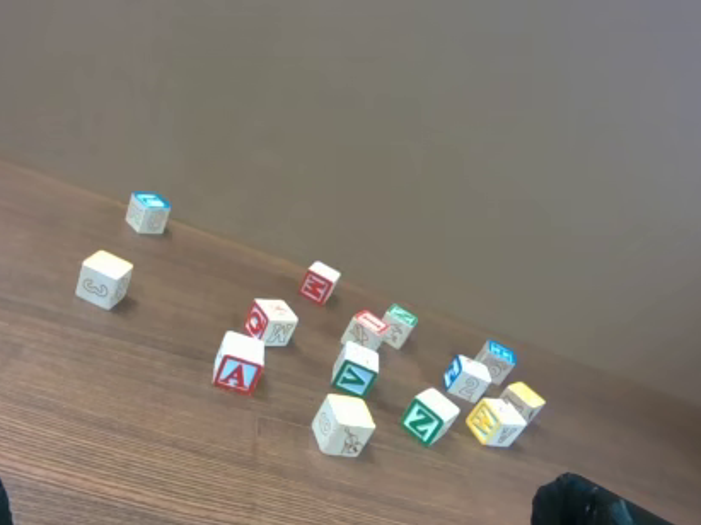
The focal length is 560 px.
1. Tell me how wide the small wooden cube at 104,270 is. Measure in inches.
1.4 inches
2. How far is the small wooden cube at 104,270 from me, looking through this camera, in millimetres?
407 millimetres
